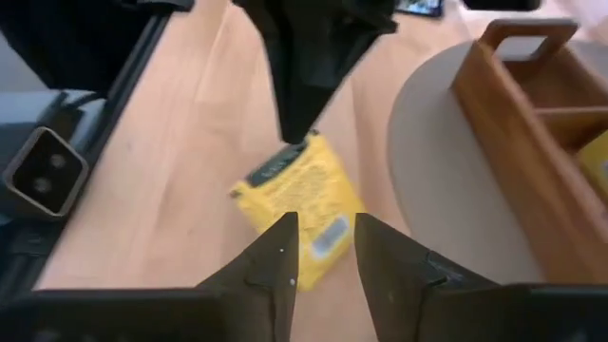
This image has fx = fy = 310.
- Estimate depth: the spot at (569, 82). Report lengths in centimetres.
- around 24.0 centimetres
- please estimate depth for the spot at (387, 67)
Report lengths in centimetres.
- around 30.3 centimetres
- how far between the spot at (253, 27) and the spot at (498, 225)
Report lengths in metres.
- around 0.299 metres
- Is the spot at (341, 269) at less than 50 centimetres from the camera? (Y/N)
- Y
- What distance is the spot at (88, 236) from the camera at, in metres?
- around 0.196 metres
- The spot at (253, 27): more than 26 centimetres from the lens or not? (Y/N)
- Y
